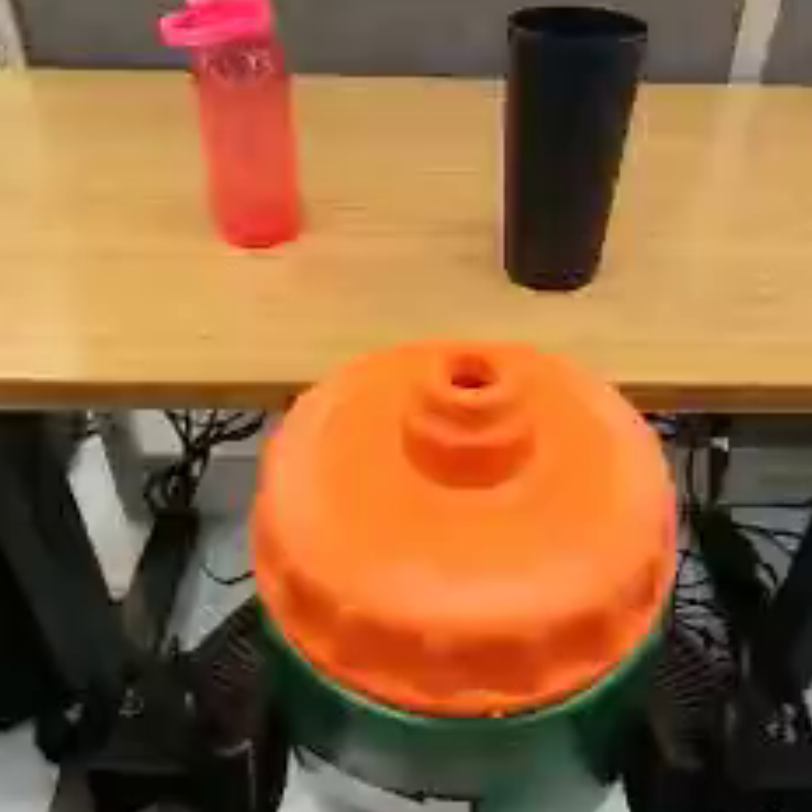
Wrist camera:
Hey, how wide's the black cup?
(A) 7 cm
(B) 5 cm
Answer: A
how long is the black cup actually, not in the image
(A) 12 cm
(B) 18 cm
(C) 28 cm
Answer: B
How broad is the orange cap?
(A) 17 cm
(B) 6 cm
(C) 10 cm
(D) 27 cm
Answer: B
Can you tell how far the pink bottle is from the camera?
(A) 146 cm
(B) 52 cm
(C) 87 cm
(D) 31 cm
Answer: B
